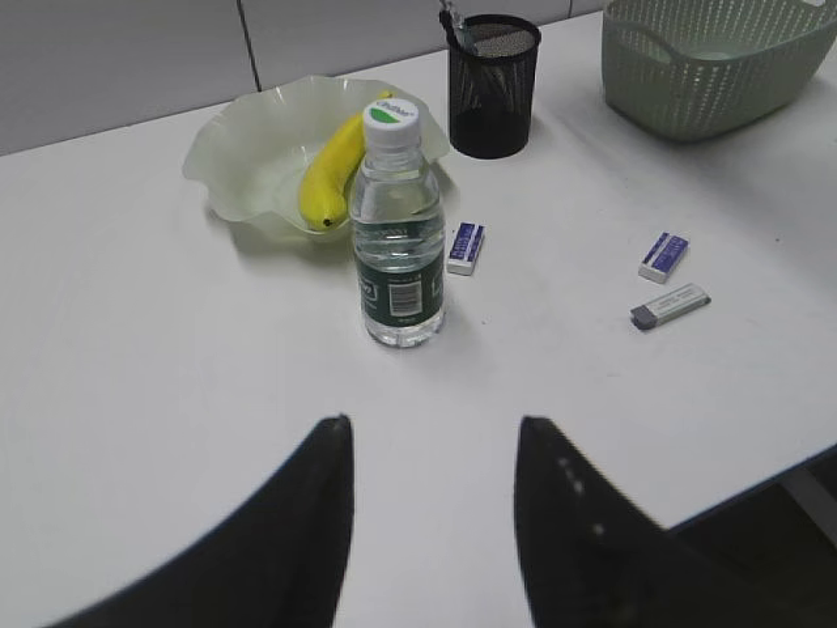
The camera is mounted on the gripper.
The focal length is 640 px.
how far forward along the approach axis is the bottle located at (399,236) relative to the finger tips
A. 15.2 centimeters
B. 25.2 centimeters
B
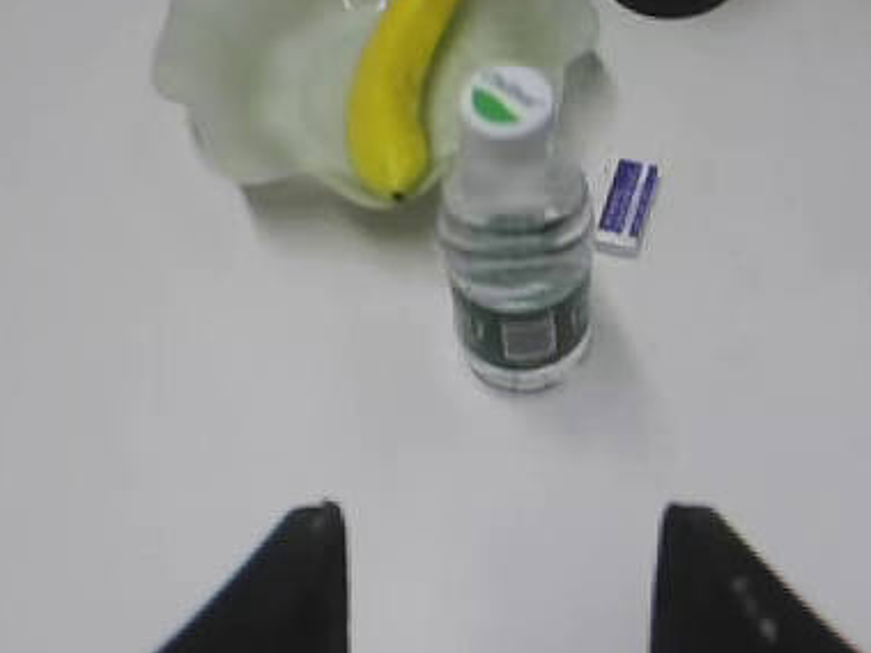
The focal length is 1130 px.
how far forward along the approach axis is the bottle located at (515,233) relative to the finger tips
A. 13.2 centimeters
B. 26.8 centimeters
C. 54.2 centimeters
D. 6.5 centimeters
B
